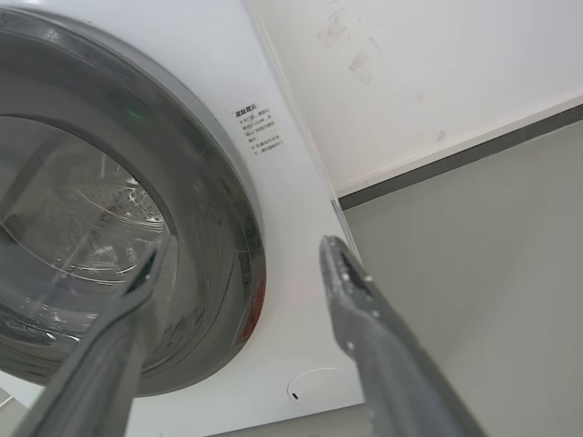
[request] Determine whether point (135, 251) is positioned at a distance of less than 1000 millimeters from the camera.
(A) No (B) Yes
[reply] B
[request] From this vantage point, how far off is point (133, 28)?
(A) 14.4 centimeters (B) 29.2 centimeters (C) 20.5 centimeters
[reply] B
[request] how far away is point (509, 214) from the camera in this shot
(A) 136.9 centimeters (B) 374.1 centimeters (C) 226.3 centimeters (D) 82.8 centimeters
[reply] D
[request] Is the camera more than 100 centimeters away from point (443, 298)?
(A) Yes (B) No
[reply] B
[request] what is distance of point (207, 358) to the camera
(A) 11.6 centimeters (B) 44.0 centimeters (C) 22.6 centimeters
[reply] B
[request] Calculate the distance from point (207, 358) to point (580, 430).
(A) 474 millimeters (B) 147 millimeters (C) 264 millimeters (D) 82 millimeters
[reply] A
